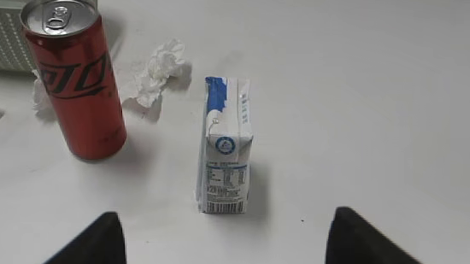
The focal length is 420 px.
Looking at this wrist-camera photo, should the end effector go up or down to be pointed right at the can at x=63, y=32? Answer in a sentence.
It's up.
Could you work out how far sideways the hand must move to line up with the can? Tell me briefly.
Maybe 10.8 centimetres to the left.
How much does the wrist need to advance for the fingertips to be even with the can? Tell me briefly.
Estimated 19.7 centimetres.
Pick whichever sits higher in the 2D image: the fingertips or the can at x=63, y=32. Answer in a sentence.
The can at x=63, y=32 is higher in the 2D image.
